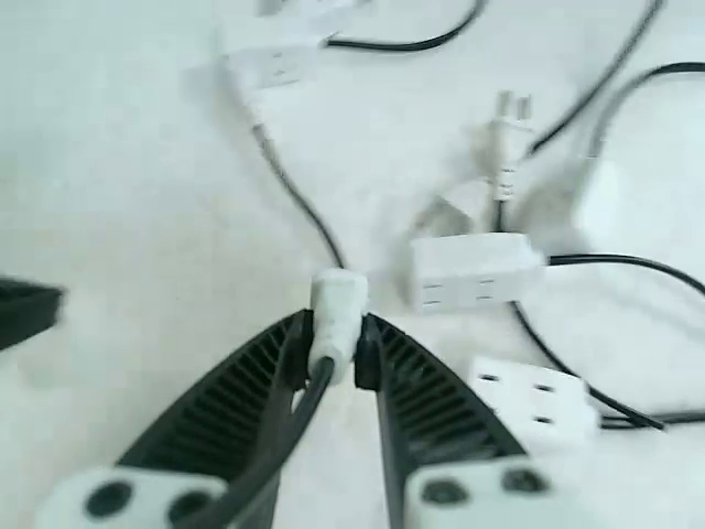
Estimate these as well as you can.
The surface at <160, 376> and the surface at <421, 151>: which of them is farther from the lens? -> the surface at <421, 151>
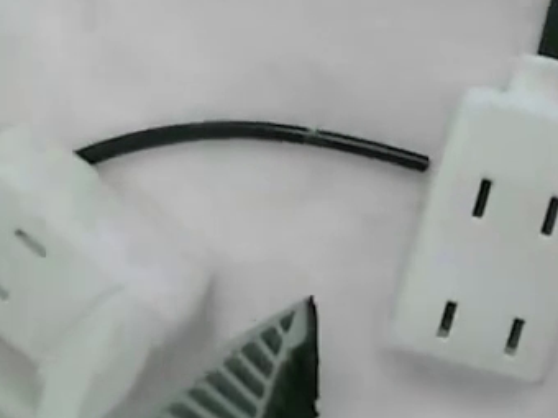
The surface at <544, 68> and the surface at <327, 287>: which of them is farther from the lens? -> the surface at <327, 287>
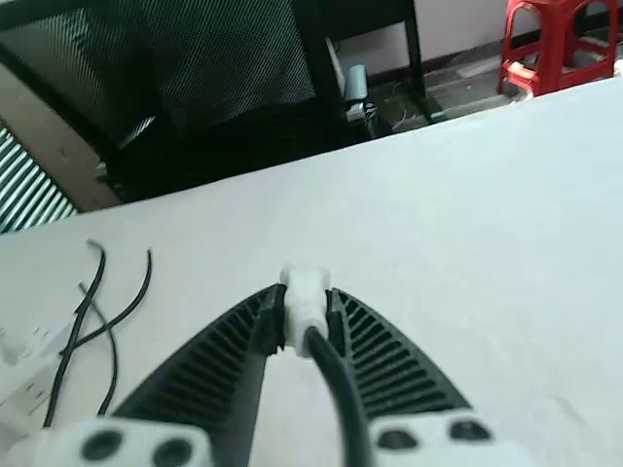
The surface at <317, 173> and the surface at <294, 28>: which of them is farther from the lens? -> the surface at <294, 28>
